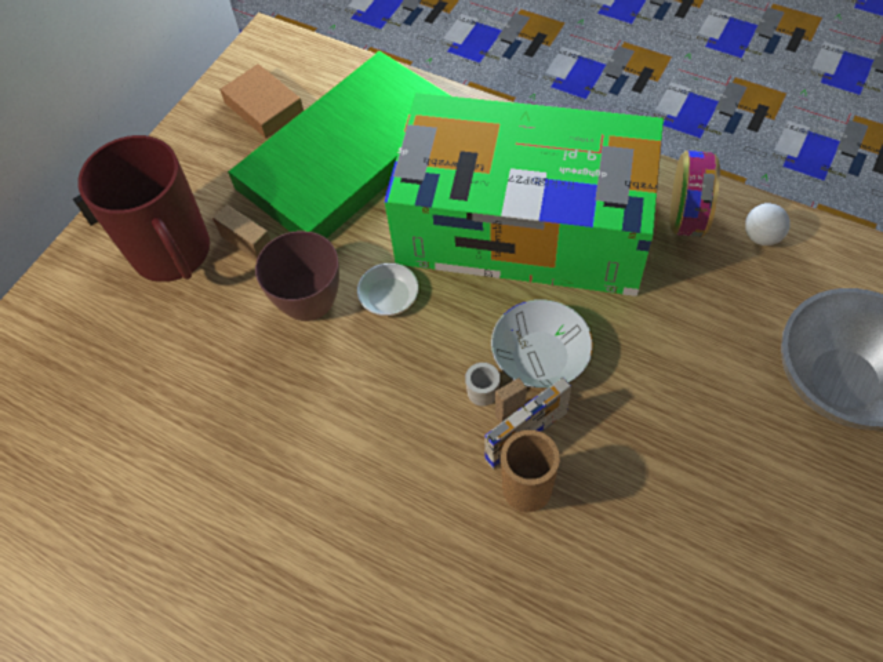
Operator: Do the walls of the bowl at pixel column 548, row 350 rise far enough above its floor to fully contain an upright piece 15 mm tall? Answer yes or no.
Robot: Yes.
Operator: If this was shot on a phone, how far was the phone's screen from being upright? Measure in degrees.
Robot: 60 deg.
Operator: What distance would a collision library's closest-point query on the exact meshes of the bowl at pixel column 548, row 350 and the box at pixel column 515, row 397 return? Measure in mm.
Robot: 7 mm.
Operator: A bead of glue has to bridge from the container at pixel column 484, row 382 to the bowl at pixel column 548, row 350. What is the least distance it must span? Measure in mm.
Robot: 4 mm.
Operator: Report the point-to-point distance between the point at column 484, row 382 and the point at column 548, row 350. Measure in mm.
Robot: 71 mm.
